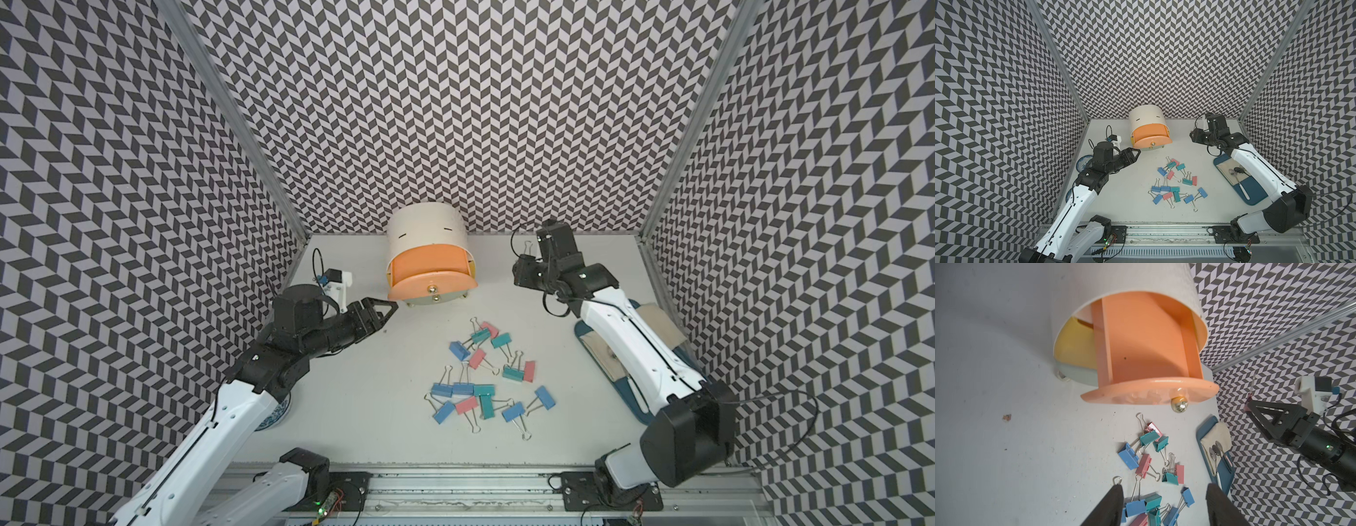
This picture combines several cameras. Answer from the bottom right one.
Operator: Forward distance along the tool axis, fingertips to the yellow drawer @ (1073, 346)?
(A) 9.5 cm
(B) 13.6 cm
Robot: (B) 13.6 cm
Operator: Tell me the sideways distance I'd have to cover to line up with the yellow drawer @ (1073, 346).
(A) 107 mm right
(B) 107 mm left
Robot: (B) 107 mm left
